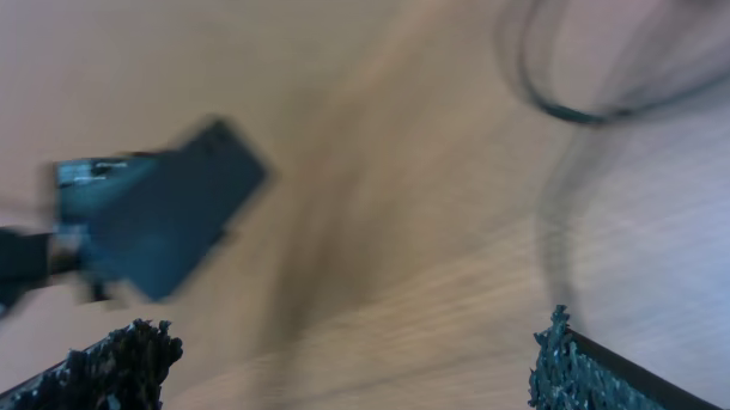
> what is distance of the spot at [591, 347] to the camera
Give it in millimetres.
Around 79 millimetres.
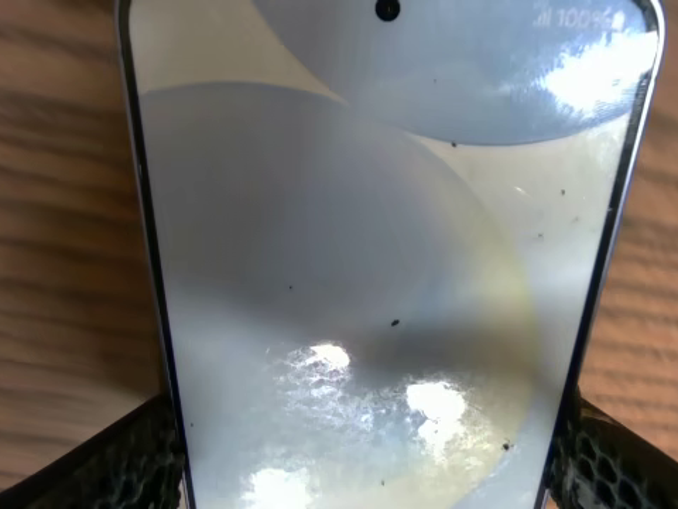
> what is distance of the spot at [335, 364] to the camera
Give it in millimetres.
Around 85 millimetres.
